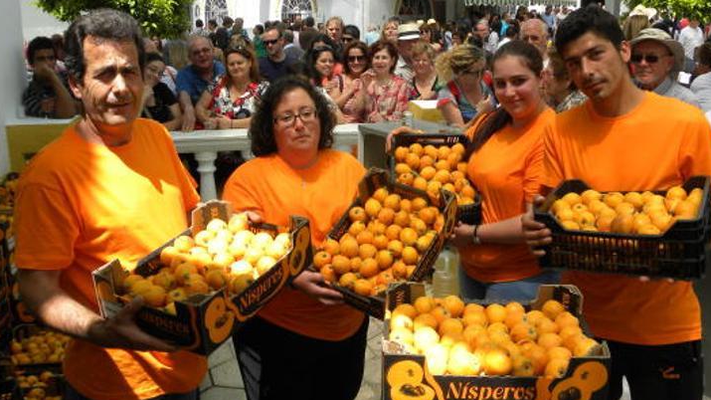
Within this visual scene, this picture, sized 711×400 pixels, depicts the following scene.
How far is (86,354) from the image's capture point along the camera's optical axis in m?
2.30

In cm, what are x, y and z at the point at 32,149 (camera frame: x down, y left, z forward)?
(-42, 270, 605)

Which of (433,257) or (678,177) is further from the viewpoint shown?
(433,257)

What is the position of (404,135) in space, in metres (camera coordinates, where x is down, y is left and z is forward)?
(-0.35, -0.27, 3.94)

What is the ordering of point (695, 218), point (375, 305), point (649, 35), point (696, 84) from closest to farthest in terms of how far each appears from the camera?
point (695, 218) < point (375, 305) < point (649, 35) < point (696, 84)

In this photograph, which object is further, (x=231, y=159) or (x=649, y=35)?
(x=231, y=159)

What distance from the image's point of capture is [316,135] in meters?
2.97

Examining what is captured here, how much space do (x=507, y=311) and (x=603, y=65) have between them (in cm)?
90

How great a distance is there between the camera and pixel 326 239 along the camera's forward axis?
9.33ft

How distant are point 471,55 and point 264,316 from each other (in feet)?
9.98

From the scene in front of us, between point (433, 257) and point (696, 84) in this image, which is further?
point (696, 84)

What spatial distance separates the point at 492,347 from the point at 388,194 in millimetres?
1217

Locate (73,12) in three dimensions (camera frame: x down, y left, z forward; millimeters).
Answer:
(-1731, 2606, 6640)

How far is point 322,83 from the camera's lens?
7.58 meters

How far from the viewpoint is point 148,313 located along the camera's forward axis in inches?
81.4

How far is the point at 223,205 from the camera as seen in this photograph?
273cm

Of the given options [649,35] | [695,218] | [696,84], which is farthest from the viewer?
[696,84]

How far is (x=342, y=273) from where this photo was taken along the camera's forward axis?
2758 millimetres

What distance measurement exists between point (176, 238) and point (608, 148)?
1510 millimetres

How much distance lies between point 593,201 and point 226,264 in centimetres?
125

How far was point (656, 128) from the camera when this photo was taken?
2.41m

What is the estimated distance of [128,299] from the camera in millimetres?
2080

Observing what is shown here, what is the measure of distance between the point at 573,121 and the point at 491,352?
1001 mm
